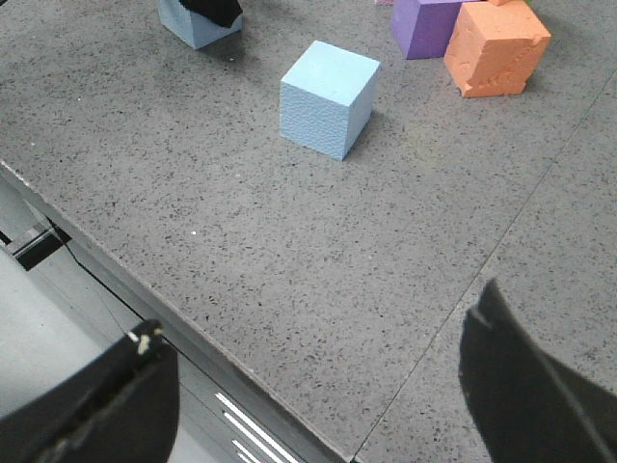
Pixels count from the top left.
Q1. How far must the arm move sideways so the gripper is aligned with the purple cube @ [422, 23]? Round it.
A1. Right 11 cm

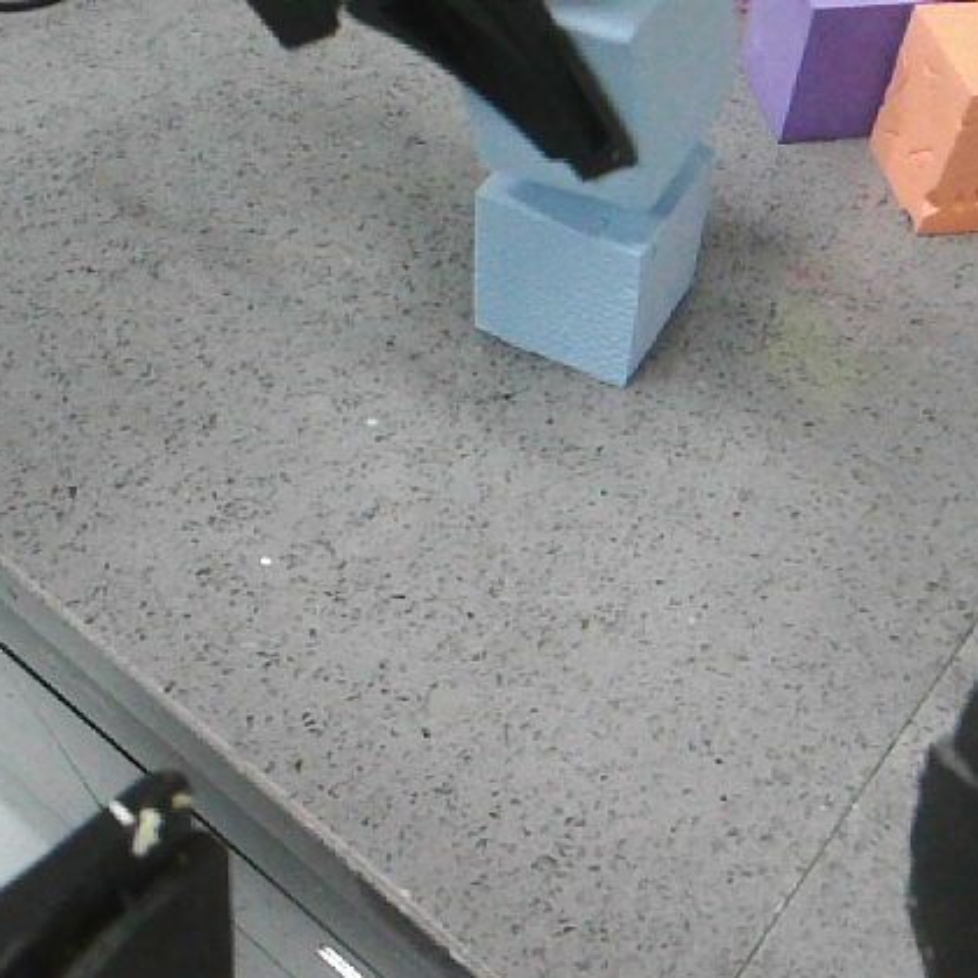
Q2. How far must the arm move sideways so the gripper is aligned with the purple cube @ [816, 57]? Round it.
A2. Right 10 cm

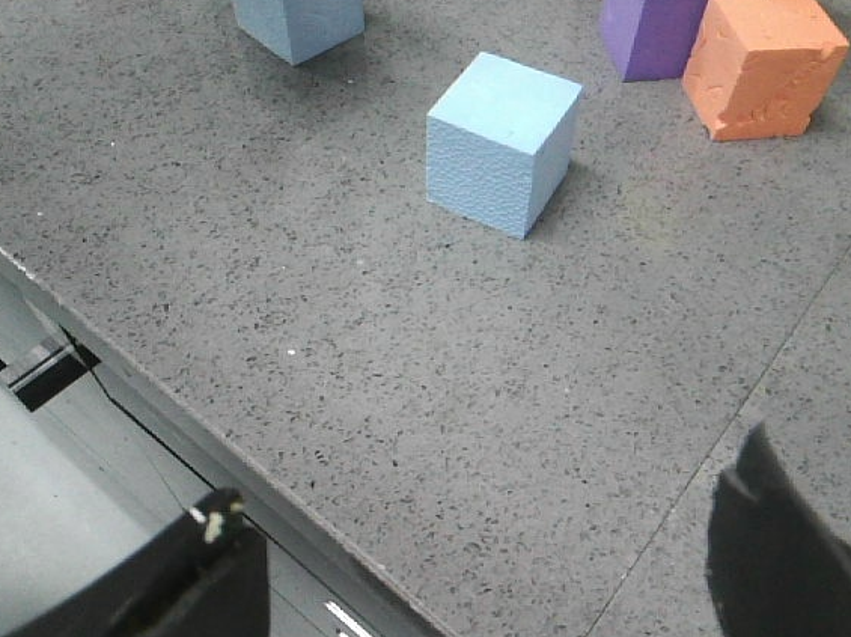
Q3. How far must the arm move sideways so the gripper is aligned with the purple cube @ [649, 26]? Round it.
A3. Right 11 cm

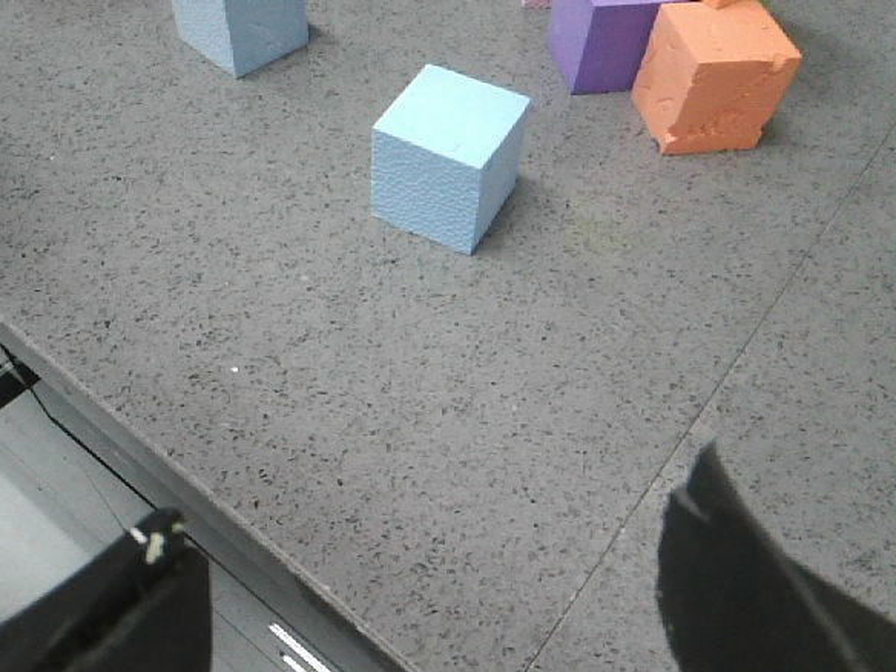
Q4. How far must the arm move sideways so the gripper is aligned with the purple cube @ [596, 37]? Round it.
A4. Right 10 cm

